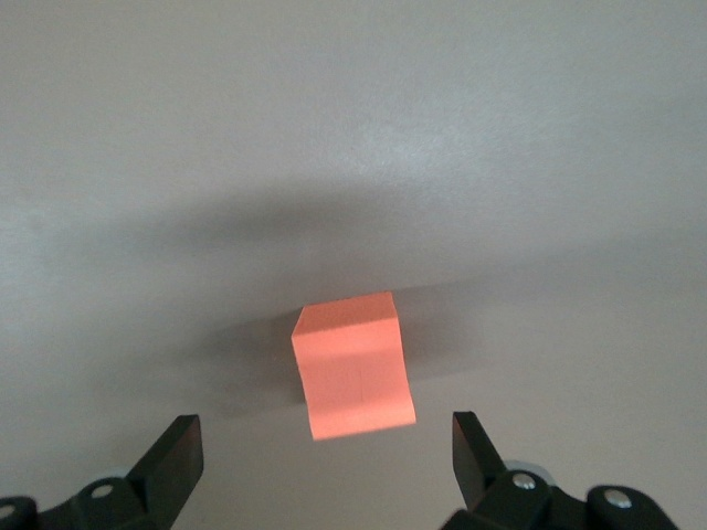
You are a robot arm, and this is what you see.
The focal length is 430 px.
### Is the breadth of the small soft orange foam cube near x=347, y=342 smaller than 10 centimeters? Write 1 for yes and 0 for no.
1

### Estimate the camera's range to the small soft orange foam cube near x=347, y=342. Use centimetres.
23.3

